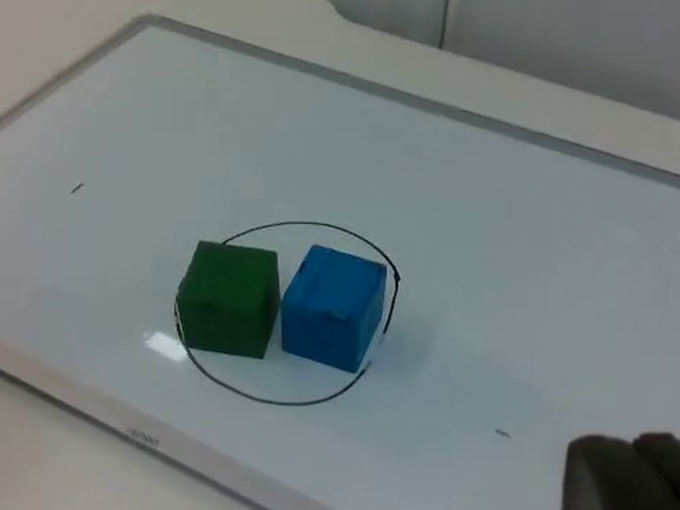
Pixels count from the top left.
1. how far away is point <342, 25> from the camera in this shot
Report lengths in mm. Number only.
816
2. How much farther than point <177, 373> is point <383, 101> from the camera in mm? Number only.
206
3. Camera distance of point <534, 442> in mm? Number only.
482
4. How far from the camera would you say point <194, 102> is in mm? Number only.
712
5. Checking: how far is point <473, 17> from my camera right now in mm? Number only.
801
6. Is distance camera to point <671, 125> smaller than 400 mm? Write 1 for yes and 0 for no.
0
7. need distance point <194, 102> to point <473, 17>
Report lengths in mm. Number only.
280
